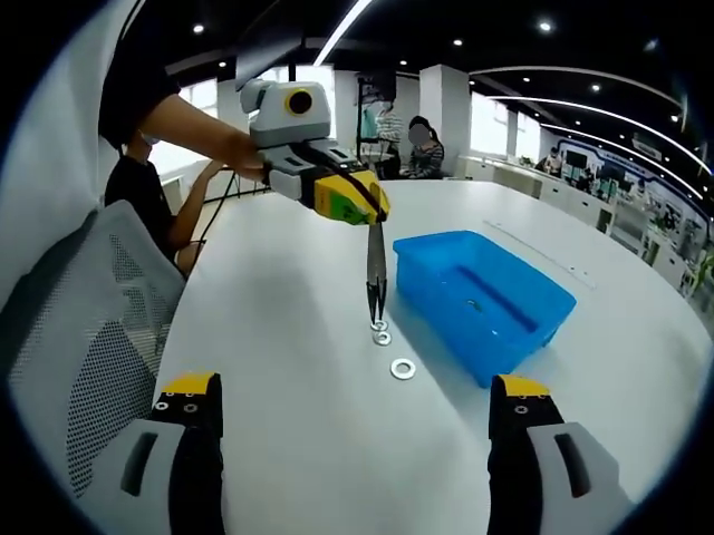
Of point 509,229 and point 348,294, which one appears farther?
point 509,229

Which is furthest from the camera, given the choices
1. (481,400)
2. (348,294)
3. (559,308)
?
(348,294)

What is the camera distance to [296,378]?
0.161 meters

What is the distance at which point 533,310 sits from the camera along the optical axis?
0.193 m

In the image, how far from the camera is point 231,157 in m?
0.227

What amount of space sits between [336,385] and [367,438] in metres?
0.048

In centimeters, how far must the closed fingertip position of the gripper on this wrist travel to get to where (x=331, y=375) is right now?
4.9

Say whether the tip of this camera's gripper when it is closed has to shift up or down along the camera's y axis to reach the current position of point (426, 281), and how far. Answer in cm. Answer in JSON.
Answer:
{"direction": "up", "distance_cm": 5.4}

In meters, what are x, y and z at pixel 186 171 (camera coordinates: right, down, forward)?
(-3.205, -1.889, 3.235)

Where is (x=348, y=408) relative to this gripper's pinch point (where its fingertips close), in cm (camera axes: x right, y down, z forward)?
(-1.1, 3.1, 1.5)

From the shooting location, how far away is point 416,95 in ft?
12.174

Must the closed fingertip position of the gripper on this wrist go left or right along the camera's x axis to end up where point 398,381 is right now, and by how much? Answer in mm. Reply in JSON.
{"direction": "right", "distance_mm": 26}

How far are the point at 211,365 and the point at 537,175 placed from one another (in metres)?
3.302

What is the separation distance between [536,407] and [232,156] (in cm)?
33.3

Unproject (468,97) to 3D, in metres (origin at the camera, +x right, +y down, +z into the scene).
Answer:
(2.059, -3.288, 3.164)

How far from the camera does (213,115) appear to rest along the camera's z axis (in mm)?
2976

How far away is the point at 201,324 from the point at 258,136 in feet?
0.638

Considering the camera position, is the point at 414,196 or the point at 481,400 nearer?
the point at 481,400

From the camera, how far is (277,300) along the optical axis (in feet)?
0.792

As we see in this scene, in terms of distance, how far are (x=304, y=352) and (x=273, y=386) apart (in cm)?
4.0

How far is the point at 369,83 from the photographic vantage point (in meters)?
1.491

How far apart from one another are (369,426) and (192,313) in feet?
0.719

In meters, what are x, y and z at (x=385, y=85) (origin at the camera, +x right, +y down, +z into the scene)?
(0.213, -1.479, 1.423)

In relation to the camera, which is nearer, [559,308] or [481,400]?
[481,400]

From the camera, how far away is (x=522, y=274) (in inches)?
8.13

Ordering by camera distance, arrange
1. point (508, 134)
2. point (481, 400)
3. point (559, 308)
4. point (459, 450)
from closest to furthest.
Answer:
point (459, 450)
point (481, 400)
point (559, 308)
point (508, 134)

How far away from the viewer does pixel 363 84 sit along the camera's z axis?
1.531 m
